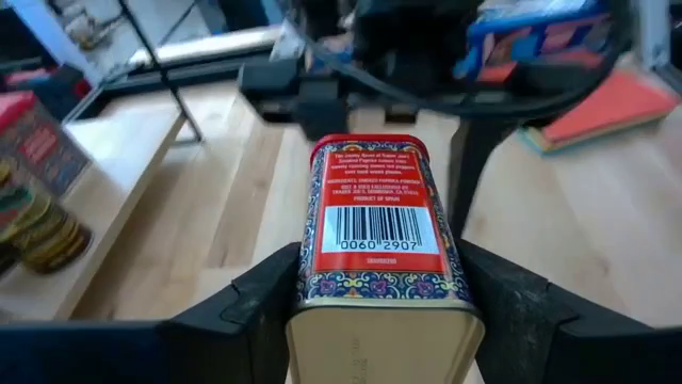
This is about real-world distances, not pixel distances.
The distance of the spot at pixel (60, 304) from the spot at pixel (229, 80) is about 38.5 centimeters.
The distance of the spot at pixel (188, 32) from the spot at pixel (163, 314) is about 317.5 centimeters.
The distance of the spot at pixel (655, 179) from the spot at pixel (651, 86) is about 11.8 centimeters.
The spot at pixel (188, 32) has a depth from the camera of 285.7 centimeters.
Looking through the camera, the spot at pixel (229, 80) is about 53.2 centimeters away.
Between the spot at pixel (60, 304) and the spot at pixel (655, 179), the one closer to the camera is the spot at pixel (60, 304).
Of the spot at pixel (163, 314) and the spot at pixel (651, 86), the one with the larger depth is the spot at pixel (651, 86).
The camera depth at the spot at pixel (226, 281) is 28.9 centimeters.
